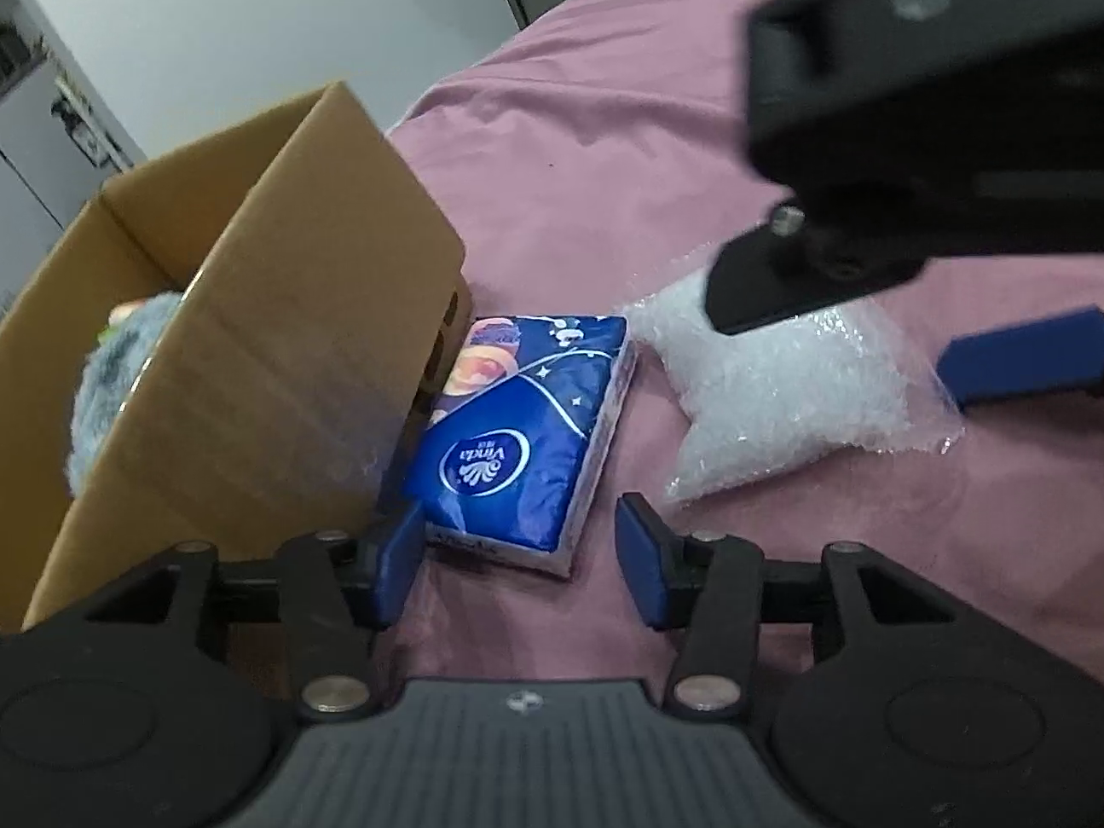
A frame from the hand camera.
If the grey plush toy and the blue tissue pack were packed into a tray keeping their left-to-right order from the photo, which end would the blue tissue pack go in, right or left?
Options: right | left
right
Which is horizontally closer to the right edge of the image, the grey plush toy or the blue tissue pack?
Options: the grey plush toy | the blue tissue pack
the blue tissue pack
